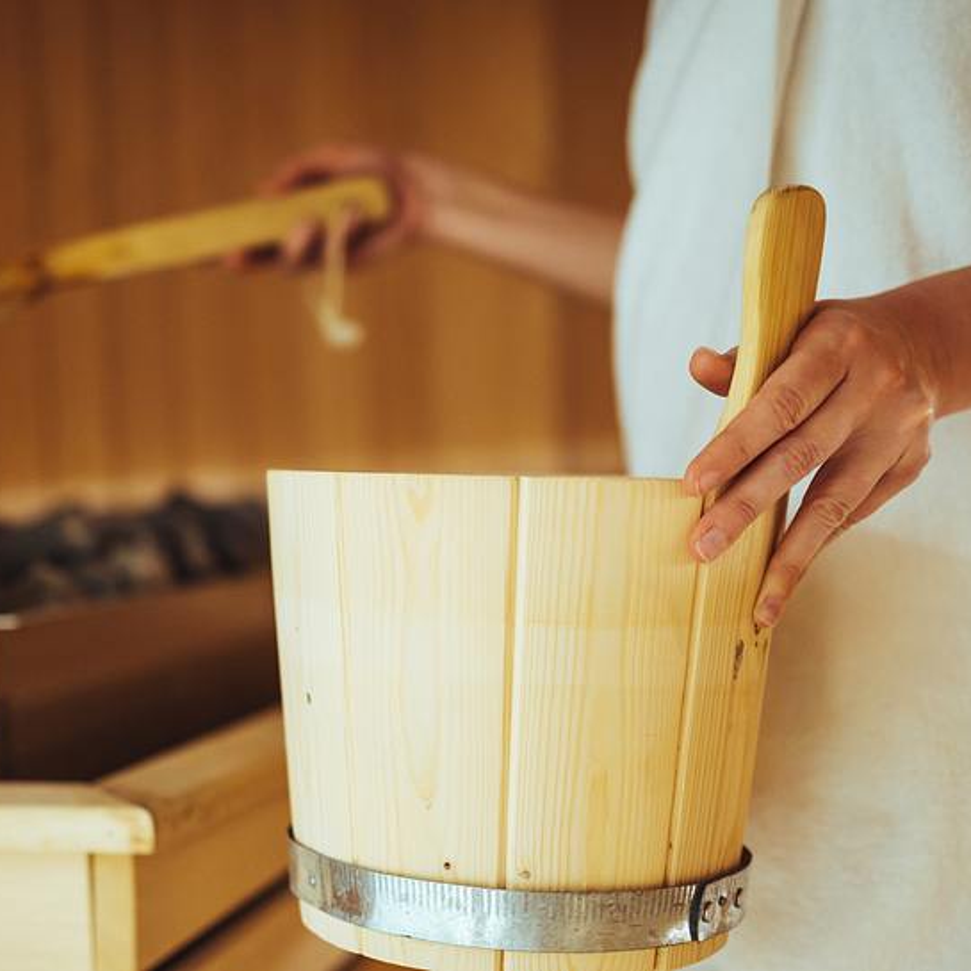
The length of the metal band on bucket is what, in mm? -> It measures roughly 199 millimetres.
